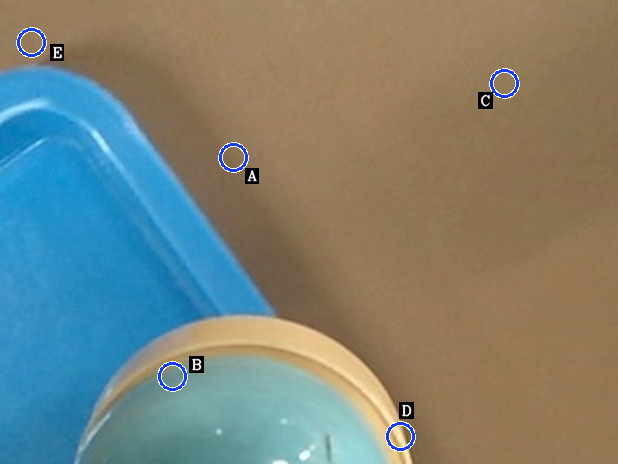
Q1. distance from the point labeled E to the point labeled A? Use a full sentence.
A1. The point labeled E and the point labeled A are 8.3 centimeters apart.

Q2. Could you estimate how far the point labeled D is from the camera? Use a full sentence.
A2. From the viewpoint of this photo, the point labeled D is 15.3 centimeters away.

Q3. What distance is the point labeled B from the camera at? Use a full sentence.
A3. The point labeled B appears at a camera distance of 14.1 centimeters.

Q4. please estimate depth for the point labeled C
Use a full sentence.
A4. The picture puts the point labeled C at a depth of 31.1 centimeters.

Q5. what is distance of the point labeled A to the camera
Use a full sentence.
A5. The picture puts the point labeled A at a depth of 30.9 centimeters.

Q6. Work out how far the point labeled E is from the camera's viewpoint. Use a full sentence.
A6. Along the camera's viewing axis, the point labeled E is 29.6 centimeters out.

